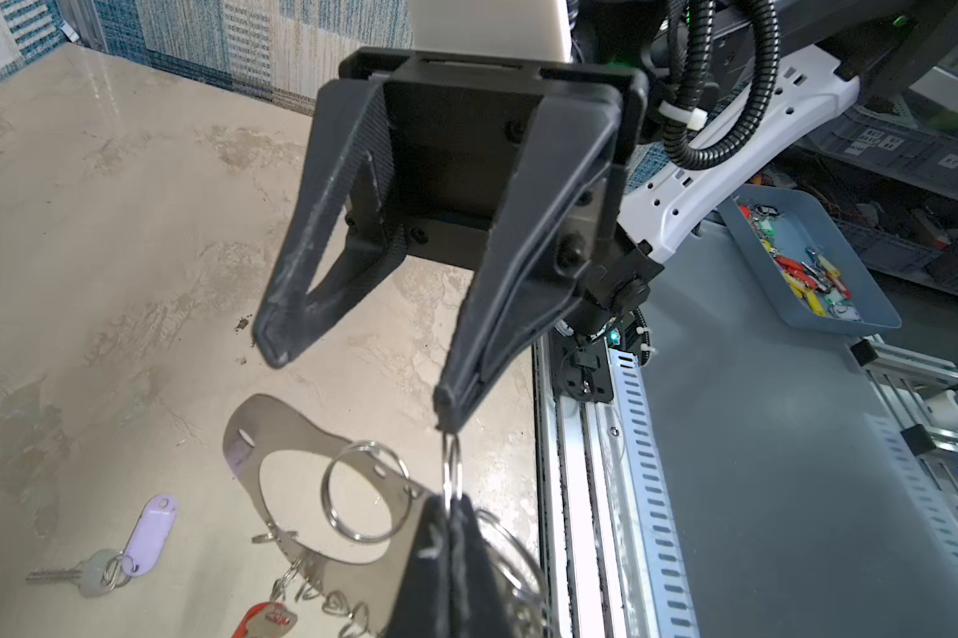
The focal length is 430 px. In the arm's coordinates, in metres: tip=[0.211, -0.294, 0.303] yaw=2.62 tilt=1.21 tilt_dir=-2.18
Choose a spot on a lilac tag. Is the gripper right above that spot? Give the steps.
Lilac tag: pixel (151, 532)
Spot straight below the gripper: (359, 628)
Gap right in the picture ≈ -0.154 m
Gap up in the picture ≈ 0.049 m
Picture right, in the arm's axes = (cos(yaw), sin(yaw)) = (cos(2.62), sin(2.62)) = (-0.867, 0.498)
Picture up, in the arm's axes = (-sin(yaw), cos(yaw)) = (-0.498, -0.867)
Move = gap right * picture right + gap up * picture up = -0.154 * (-0.867, 0.498) + 0.049 * (-0.498, -0.867) = (0.109, -0.119) m
Goal = tip + move = (0.211, -0.294) + (0.109, -0.119) = (0.320, -0.413) m
Distance to move = sqrt(0.109^2 + (-0.119)^2) = 0.161 m
Lined up (within 0.02 m)? 0.161 >= 0.02, so no
